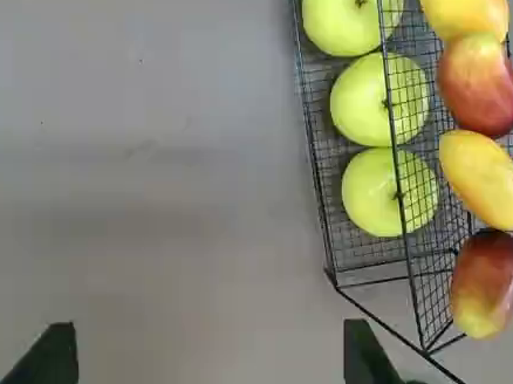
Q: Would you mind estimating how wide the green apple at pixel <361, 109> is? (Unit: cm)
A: ~10.7cm
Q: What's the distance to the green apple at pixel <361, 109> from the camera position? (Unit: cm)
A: ~50.1cm
